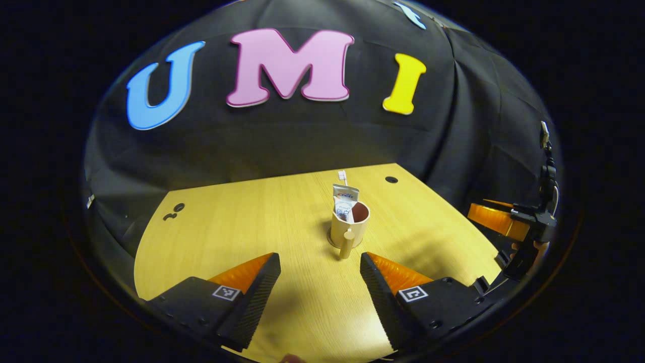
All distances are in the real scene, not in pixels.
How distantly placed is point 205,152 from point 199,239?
29.5 centimetres

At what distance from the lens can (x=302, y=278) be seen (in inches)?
10.14

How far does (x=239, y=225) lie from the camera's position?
367 mm

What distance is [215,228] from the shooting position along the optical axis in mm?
347

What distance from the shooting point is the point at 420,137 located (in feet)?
1.823

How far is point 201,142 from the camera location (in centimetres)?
36.9

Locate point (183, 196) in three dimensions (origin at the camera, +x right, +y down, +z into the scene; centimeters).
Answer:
(-52.9, 4.8, 44.8)

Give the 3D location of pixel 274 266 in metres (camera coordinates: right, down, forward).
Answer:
(-0.041, 0.079, 0.118)

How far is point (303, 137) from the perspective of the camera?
0.461 meters

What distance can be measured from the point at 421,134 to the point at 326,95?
0.438 meters

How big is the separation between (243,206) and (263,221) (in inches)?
3.76

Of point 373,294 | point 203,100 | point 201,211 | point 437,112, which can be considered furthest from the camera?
point 437,112

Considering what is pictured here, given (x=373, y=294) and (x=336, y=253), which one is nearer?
(x=373, y=294)

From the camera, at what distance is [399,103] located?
42.7 centimetres

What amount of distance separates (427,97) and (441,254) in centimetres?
58.6

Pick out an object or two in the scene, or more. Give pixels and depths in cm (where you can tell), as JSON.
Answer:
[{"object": "round coaster", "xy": [331, 242], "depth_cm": 33.9}, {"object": "crimped white toothpaste tube", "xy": [345, 199], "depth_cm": 27.5}, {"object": "white toothbrush", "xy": [343, 177]}]

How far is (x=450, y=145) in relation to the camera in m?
0.596

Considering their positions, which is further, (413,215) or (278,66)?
(413,215)
